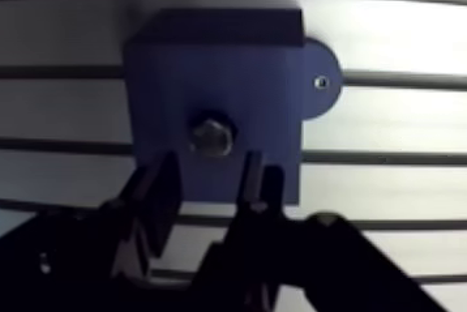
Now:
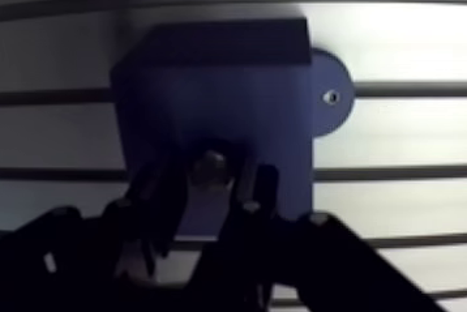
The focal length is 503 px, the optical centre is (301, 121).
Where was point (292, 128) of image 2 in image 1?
[284, 110]
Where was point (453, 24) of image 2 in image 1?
[437, 21]
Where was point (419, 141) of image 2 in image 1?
[402, 130]
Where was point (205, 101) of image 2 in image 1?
[208, 76]
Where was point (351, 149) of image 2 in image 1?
[337, 133]
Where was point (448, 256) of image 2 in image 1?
[426, 242]
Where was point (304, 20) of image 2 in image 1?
[299, 11]
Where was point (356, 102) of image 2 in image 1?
[344, 89]
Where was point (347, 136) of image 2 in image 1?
[334, 120]
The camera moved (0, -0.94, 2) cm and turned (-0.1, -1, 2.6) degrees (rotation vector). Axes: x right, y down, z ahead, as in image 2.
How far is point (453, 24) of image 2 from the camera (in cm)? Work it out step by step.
In image 1: (437, 21)
Lens distortion: too large to triangulate
Depth by eye ≈ 23.7 cm
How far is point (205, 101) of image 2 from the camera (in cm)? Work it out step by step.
In image 1: (208, 76)
Lens distortion: small
Corrected for the turn = (208, 76) rotated by (0.1, 1, -2.6) degrees = (215, 79)
Parallax in y = 79 - 101 = -22 px
Pixels from centre = 79 - 121 = -42 px
Depth = (focal length × move down - pixels from centre × move ahead) / parallax = (503 × (-0.94) - (-42) × 2) / (-22) = (-472.82 - (-84)) / (-22) = -388.82 / (-22) = 17.7 cm
